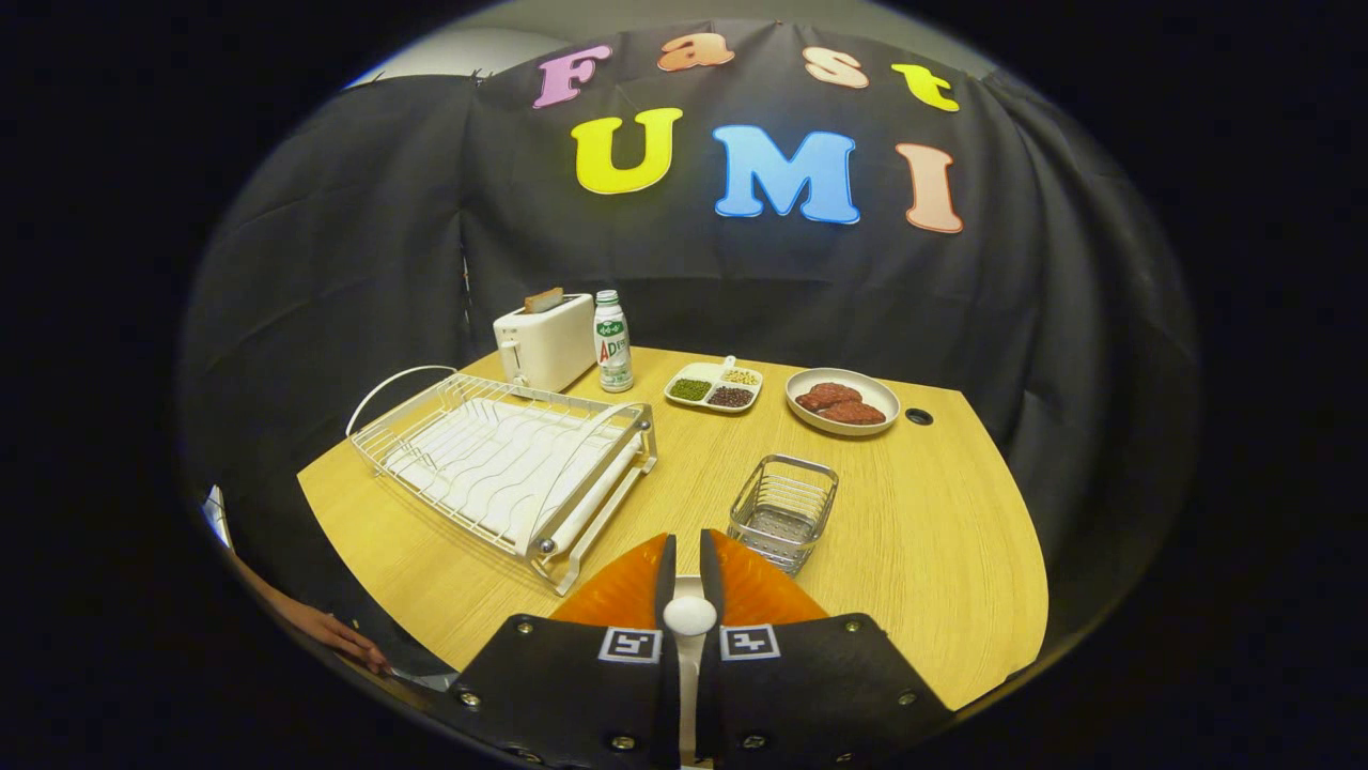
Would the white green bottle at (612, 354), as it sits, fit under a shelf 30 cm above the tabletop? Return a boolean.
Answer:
true
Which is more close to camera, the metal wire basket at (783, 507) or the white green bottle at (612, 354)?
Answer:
Pretty sure it's the metal wire basket.
